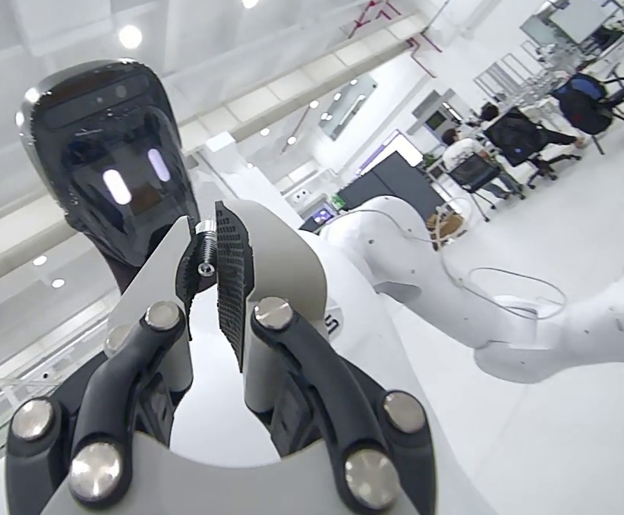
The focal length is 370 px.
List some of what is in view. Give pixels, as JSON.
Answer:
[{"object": "small silver bolt", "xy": [205, 252]}]

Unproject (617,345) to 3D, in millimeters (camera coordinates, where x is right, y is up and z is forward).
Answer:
(341, -100, 464)

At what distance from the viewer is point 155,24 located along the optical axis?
3.46 metres

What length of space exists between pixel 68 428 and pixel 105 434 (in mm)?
14

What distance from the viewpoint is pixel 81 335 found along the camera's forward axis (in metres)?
5.49

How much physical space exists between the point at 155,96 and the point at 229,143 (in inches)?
180.42

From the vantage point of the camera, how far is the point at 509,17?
4.92 m

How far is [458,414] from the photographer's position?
6.647ft

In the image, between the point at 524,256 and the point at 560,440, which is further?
the point at 524,256

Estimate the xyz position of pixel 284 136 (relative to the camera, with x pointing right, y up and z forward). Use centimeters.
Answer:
(-55.1, 210.0, 630.0)

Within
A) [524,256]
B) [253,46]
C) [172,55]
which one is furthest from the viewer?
[253,46]

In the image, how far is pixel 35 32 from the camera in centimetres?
263.4

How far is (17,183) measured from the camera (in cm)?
367.7

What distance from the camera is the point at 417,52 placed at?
20.438 ft

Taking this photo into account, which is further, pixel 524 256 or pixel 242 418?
pixel 524 256

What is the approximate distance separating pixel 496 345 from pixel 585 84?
11.928ft

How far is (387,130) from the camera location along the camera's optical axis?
6.33 m

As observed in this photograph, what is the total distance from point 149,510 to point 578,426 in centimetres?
185.1
